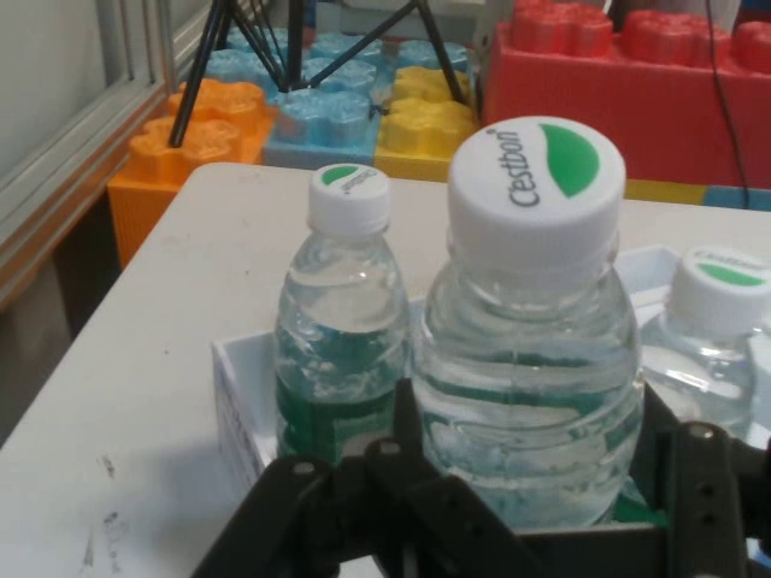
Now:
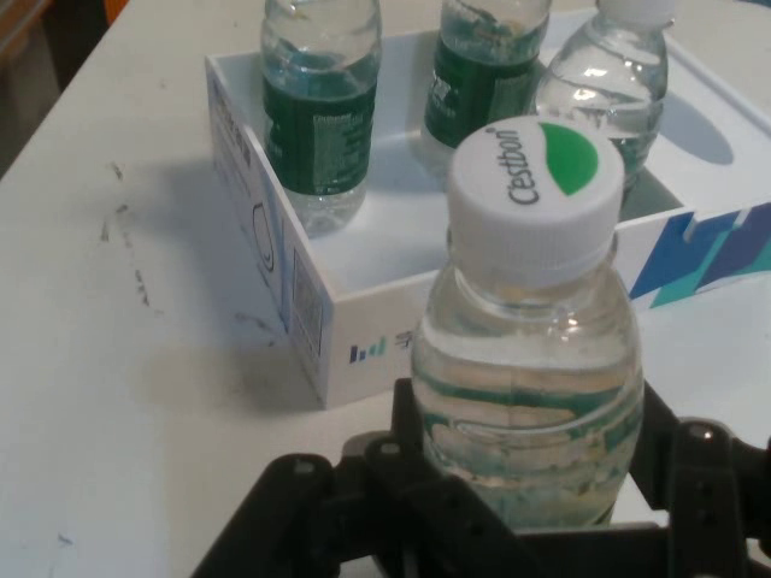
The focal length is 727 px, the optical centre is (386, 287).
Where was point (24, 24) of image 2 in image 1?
[28, 272]
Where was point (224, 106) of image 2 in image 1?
[232, 401]
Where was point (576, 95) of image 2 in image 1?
hidden
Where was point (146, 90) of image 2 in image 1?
[148, 359]
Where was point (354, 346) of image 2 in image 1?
out of view
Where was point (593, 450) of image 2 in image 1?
moved
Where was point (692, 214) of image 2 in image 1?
out of view
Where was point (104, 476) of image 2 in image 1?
out of view
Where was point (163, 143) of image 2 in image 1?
[163, 425]
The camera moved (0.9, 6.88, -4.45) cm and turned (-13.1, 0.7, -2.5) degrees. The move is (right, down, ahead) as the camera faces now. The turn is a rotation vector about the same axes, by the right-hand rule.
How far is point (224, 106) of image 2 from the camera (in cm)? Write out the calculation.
Same point in image 1: (232, 401)
Lens distortion: small
Without the rotation = (232, 401) rotated by (13.1, -0.7, 2.5) degrees = (223, 227)
Disparity in y = 227 - 106 = 121 px
Pixels from centre = 227 - 287 = -60 px
Depth = (focal length * move down - pixels from centre * move ahead) / disparity = (727 * 6.88 - (-60) * (-4.45)) / 121 = (5001.76 - 267) / 121 = 4734.76 / 121 = 39.1 cm
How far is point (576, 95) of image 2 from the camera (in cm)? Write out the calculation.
Same point in image 1: hidden, so can't triangulate
Depth by eye ~ 32.2 cm
